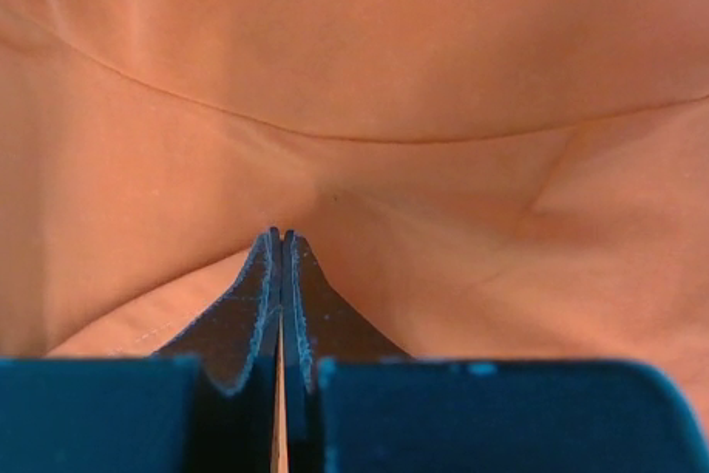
Along the tool axis, the orange cloth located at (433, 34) sits beyond the tool tip by 40 mm.
Compared with the fingertips, the orange cloth sits off to the side by 37 mm right.
